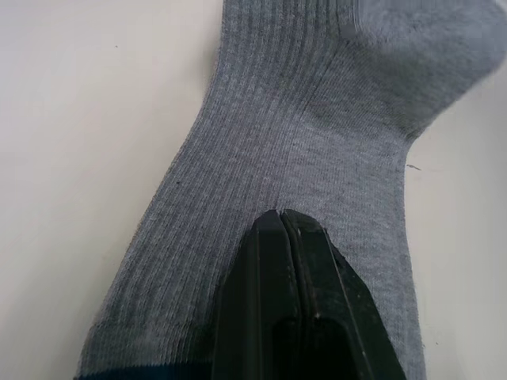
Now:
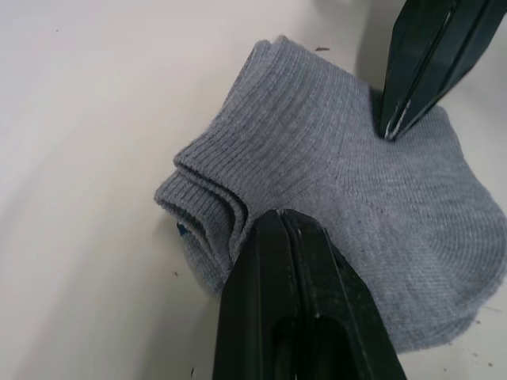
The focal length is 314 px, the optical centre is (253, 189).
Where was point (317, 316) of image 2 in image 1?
on the gripper
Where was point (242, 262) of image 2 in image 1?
on the gripper
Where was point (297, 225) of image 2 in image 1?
on the gripper
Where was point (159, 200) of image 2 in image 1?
moved
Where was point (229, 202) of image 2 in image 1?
moved
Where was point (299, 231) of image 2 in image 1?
on the gripper
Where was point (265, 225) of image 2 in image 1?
on the gripper
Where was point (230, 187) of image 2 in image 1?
moved
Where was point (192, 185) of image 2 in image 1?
moved
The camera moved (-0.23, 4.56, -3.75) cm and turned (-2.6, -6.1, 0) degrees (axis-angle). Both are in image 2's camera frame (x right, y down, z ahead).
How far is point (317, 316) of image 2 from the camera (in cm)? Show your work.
Match in image 1: it moves with the camera, so can't triangulate
Depth by eye ~ 5.5 cm
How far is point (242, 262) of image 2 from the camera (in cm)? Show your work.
Match in image 1: it moves with the camera, so can't triangulate
Depth by eye ~ 7.0 cm
